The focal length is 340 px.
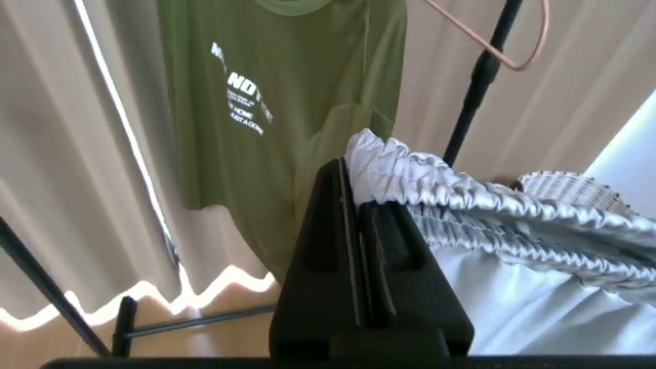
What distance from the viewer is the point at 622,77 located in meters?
0.88

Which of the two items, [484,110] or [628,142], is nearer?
[484,110]

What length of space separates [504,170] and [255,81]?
888 millimetres

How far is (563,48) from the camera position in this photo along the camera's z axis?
76.3cm

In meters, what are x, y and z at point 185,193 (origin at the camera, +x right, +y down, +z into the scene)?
(-0.275, 0.023, 0.682)

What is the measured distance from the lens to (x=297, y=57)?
1.063 ft

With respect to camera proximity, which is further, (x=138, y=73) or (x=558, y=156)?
(x=558, y=156)

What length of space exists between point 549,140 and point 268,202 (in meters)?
0.91

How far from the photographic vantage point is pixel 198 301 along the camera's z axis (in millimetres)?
1010

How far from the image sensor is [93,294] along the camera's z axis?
93.0cm

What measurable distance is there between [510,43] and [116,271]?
3.762ft

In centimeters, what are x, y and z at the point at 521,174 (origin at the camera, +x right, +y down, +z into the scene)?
(63.8, -2.2, 106.2)

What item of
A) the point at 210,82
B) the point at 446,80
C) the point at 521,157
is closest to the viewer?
the point at 210,82

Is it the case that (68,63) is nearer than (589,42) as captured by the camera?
Yes

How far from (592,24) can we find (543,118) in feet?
0.80

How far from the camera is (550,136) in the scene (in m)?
0.97

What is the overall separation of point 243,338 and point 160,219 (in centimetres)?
42.1

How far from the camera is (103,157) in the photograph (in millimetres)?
663

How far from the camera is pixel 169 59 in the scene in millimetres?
548

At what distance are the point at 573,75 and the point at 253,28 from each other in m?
0.85

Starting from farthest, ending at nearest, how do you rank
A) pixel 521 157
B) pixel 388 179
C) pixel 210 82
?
pixel 521 157, pixel 210 82, pixel 388 179

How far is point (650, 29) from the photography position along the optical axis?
2.595 feet

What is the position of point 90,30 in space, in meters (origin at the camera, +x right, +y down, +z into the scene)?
(-0.337, -0.222, 0.495)
